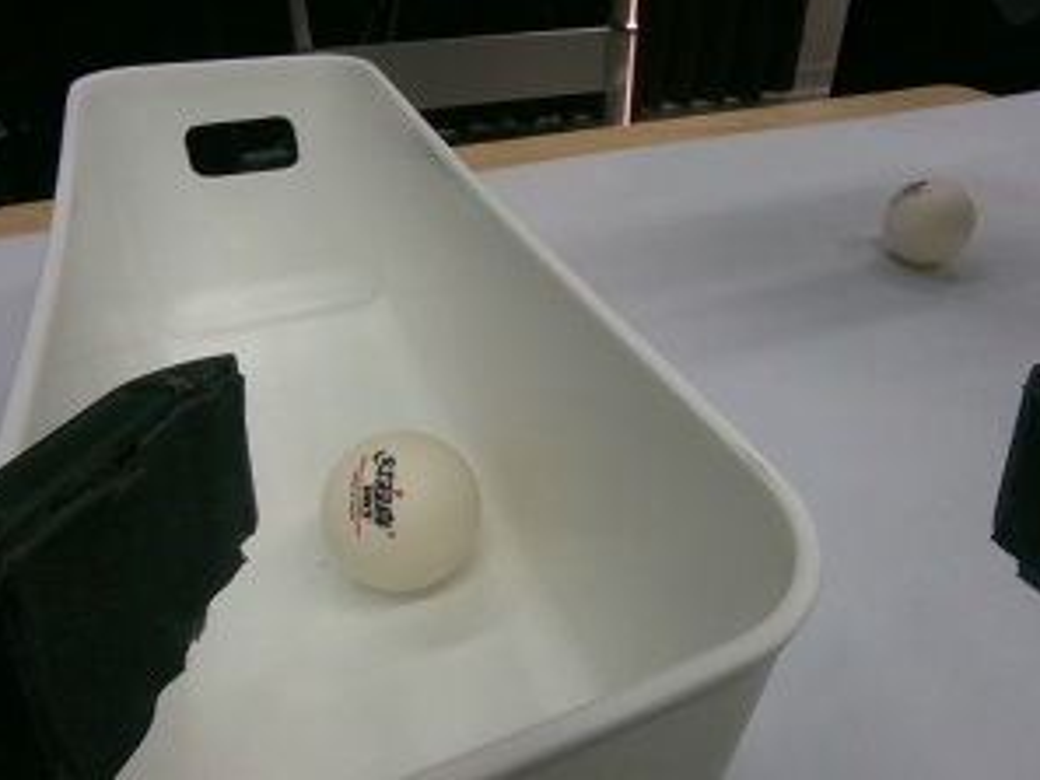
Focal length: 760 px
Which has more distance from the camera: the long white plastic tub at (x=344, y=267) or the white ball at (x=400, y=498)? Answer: The long white plastic tub, I'd say.
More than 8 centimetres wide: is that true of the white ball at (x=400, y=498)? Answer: No
